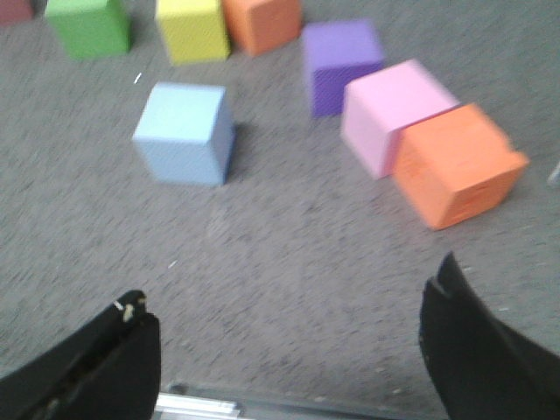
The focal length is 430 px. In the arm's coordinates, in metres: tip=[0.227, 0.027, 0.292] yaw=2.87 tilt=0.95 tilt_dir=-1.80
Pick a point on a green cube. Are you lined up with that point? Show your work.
Green cube: at (92, 28)
Where the gripper would land, going straight down: (309, 417)
Gap right in the picture: about -0.204 m
Gap up in the picture: about 0.359 m
Picture right, in the arm's axes = (cos(yaw), sin(yaw)) = (cos(2.87), sin(2.87)) = (-0.963, 0.268)
Picture up, in the arm's axes = (-sin(yaw), cos(yaw)) = (-0.268, -0.963)
Move = gap right * picture right + gap up * picture up = -0.204 * (-0.963, 0.268) + 0.359 * (-0.268, -0.963) = (0.100, -0.400) m
Goal = tip + move = (0.227, 0.027) + (0.100, -0.400) = (0.327, -0.373) m
Distance to move = sqrt(0.100^2 + (-0.400)^2) = 0.412 m
Lined up (within 0.02 m)? 0.412 >= 0.02, so no
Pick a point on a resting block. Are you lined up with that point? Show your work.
Resting block: at (184, 136)
Where the gripper would land, going straight down: (309, 417)
Gap right in the picture: about -0.084 m
Gap up in the picture: about 0.185 m
Picture right, in the arm's axes = (cos(yaw), sin(yaw)) = (cos(2.87), sin(2.87)) = (-0.963, 0.268)
Picture up, in the arm's axes = (-sin(yaw), cos(yaw)) = (-0.268, -0.963)
Move = gap right * picture right + gap up * picture up = -0.084 * (-0.963, 0.268) + 0.185 * (-0.268, -0.963) = (0.031, -0.201) m
Goal = tip + move = (0.227, 0.027) + (0.031, -0.201) = (0.258, -0.174) m
Distance to move = sqrt(0.031^2 + (-0.201)^2) = 0.203 m
Lined up (within 0.02 m)? 0.203 >= 0.02, so no
